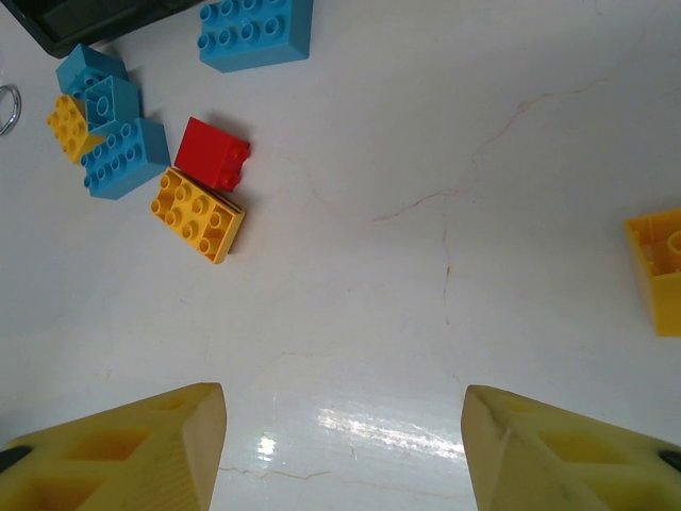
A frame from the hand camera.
- Suppose someone stood far beyond both objects, looking straight back toward the camera. Which would be nearer to them, the yellow-orange lego near (653,234) or the red lego near (211,157)?
A: the yellow-orange lego B: the red lego
- B: the red lego
- If a sideways scanning beam hits the yellow-orange lego near (653,234) after the blue brick near (247,34), is it travelling toward the right or left?
A: right B: left
- A: right
- Exchanging the blue brick near (247,34) with the yellow-orange lego near (653,234), does the blue brick near (247,34) travel toward the image's left or right side?
A: right B: left
- A: right
- If the yellow-orange lego near (653,234) and the blue brick near (247,34) were towed in a line straight toward the camera, would the blue brick near (247,34) be in front?
A: no B: yes
- A: no
- If each half of the frame held a separate inventory, which half's inventory, left or right, would contain the yellow lego near (206,220)?
A: right B: left
- B: left
